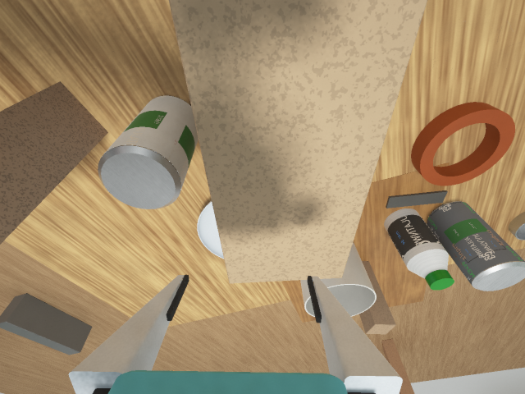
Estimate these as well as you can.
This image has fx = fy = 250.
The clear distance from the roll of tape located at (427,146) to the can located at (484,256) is 0.06 m.
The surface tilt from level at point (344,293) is 89°.
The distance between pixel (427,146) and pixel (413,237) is 0.14 m.
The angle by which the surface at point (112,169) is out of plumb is 90°.
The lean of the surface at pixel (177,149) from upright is 0°.
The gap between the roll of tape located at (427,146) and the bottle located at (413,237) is 0.06 m.
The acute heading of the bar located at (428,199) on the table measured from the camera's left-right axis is 6°.
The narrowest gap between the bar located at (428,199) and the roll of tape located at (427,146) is 0.03 m.
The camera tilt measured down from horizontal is 50°.
